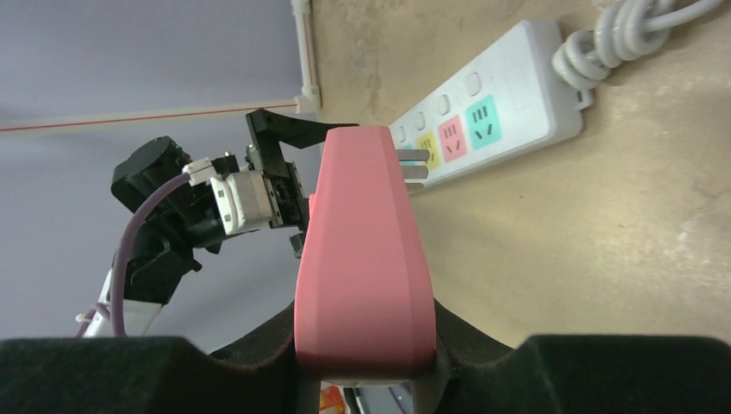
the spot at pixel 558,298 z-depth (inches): 11
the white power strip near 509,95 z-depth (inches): 10
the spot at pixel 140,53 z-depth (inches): 25
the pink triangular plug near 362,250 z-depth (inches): 4
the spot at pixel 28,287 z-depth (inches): 26
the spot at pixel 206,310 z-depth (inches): 32
